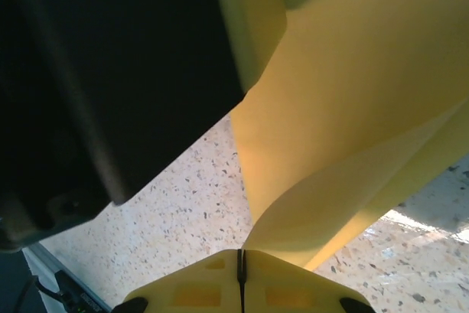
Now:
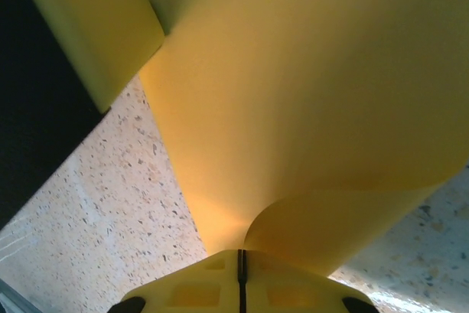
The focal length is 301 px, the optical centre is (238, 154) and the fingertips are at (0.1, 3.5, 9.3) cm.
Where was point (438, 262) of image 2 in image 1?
out of view
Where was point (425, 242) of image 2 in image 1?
[463, 204]
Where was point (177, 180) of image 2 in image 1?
[233, 141]
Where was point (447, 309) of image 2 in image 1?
out of view
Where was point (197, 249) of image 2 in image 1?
[240, 207]
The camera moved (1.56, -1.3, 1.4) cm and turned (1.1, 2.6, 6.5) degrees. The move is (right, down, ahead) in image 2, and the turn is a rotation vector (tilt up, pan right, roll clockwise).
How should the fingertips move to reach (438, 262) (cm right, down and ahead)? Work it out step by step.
Same point in image 1: out of view, so can't triangulate
Estimated depth ≈ 7.5 cm
Right of the camera = (x − centre x) × depth ÷ focal length = (438 − 238) × 7.5 ÷ 301 = 5.0 cm
Down from the camera = (y − centre y) × depth ÷ focal length = (262 − 154) × 7.5 ÷ 301 = 2.7 cm
Offset = (right, down, depth) − fingertips = (5.0, 2.7, 7.5) − (0.1, 3.5, 9.3) = (4.9, -0.8, -1.8) cm
If I closed now, would that point be between the fingertips? maybe
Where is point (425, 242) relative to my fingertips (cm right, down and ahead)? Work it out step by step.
Same point in image 1: (463, 204)
Lens distortion: small
Without the rotation = (463, 204) rotated by (-1.1, -2.6, -6.5) degrees = (447, 184)
Disparity in y = 184 − 242 = -58 px
Pixels from centre = 184 − 154 = 30 px
Depth = (focal length × move down − pixels from centre × move ahead) ÷ disparity = (301 × (-1.3) − 30 × 1.4) ÷ (-58) = (-391.3 − 42) ÷ (-58) = -433.3 ÷ (-58) = 7.5 cm
Right of the camera = (x − centre x) × depth ÷ focal length = (425 − 238) × 7.5 ÷ 301 = 4.7 cm
Down from the camera = (y − centre y) × depth ÷ focal length = (242 − 154) × 7.5 ÷ 301 = 2.2 cm
Offset = (right, down, depth) − fingertips = (4.7, 2.2, 7.5) − (0.1, 3.5, 9.3) = (4.6, -1.3, -1.8) cm
If I closed now, would that point be between the fingertips? no
